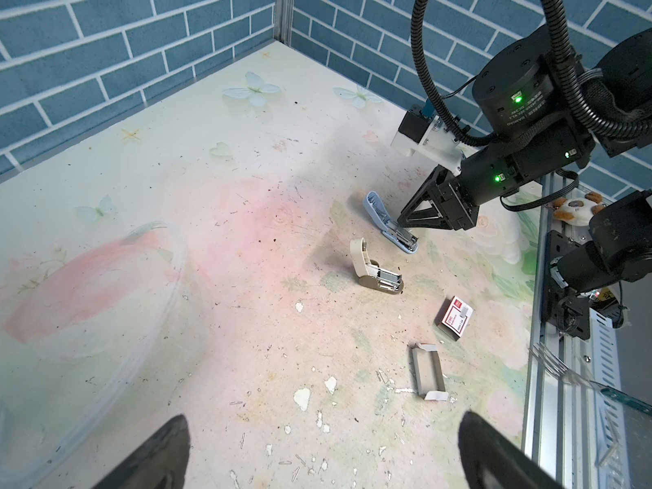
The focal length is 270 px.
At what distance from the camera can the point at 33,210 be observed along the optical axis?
340mm

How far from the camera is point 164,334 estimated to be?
29.3 centimetres

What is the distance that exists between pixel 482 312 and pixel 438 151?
0.230m

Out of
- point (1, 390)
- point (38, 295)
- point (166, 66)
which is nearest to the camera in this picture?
point (1, 390)

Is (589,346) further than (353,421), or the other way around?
(589,346)

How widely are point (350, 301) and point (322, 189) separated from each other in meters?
0.192

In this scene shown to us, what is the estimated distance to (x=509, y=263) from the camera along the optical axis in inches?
18.54

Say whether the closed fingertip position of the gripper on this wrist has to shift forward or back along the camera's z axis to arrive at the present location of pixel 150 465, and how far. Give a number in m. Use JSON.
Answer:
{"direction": "back", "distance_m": 0.023}

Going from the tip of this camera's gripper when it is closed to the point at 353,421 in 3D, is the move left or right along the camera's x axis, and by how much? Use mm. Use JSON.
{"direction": "right", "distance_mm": 32}

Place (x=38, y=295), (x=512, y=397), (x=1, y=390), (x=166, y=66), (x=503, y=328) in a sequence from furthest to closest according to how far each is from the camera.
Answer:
(x=166, y=66) > (x=503, y=328) > (x=512, y=397) > (x=38, y=295) > (x=1, y=390)

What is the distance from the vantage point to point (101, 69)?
0.431 meters

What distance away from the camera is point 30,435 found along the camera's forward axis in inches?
8.83

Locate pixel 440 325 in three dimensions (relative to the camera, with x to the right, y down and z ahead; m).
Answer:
(0.157, 0.106, 0.373)

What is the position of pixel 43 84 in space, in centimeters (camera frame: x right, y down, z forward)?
(-37.7, -19.9, 37.8)

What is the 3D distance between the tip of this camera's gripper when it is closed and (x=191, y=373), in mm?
244

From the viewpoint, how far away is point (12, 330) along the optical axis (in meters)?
0.265

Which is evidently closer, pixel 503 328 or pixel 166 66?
pixel 503 328

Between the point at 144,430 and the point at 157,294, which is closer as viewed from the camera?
the point at 144,430

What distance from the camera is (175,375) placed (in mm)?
274

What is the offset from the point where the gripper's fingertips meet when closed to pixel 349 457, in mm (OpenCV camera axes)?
(27, 146, 177)

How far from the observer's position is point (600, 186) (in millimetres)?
631

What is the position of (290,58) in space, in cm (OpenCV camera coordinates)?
(-8.6, -40.6, 68.0)

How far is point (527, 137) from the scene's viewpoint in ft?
0.846

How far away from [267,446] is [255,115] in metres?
0.504

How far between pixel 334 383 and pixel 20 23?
1.764 ft

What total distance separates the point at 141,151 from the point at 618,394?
756 millimetres

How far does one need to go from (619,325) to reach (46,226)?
834mm
